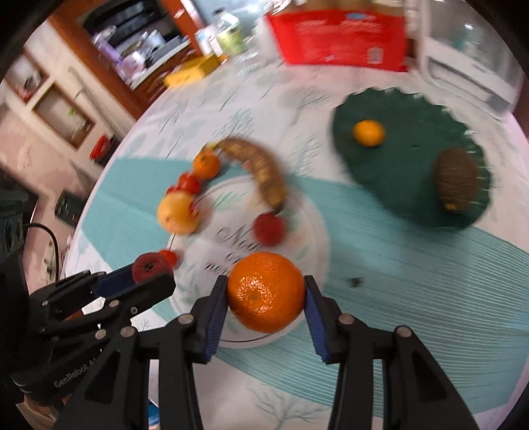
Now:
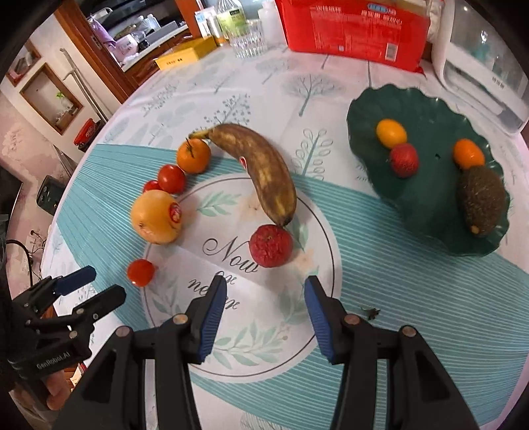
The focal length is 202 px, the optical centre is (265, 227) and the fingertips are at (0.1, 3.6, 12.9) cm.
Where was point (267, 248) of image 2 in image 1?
[265, 232]
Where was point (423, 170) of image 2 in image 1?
[400, 160]
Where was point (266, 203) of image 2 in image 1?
[263, 196]
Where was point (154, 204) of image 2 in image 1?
[176, 203]
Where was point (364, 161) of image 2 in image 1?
[346, 157]
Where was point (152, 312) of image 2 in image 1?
[175, 293]
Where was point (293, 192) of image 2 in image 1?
[286, 187]
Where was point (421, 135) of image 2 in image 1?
[400, 129]
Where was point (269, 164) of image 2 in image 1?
[266, 166]
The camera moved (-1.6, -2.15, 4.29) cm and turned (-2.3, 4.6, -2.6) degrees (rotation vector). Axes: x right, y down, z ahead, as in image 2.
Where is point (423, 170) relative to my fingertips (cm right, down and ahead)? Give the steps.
Same point in image 1: (400, 160)
Lens distortion: too large to triangulate
Depth by eye: about 16.0 cm
Right of the camera: about 16.7 cm
Down from the camera: about -6.0 cm
From the fingertips = (right, down, depth) - fingertips = (16.7, -6.0, 16.0) - (0.1, 3.6, 12.9) = (16.6, -9.6, 3.1) cm
Would the fingertips close on that exact spot? no
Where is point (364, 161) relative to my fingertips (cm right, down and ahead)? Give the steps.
Same point in image 1: (346, 157)
Lens distortion: too large to triangulate
Depth by eye: about 15.6 cm
Right of the camera: about 8.8 cm
Down from the camera: about -5.8 cm
From the fingertips = (right, down, depth) - fingertips = (8.8, -5.8, 15.6) - (0.1, 3.6, 12.9) = (8.7, -9.4, 2.7) cm
Would the fingertips close on that exact spot? no
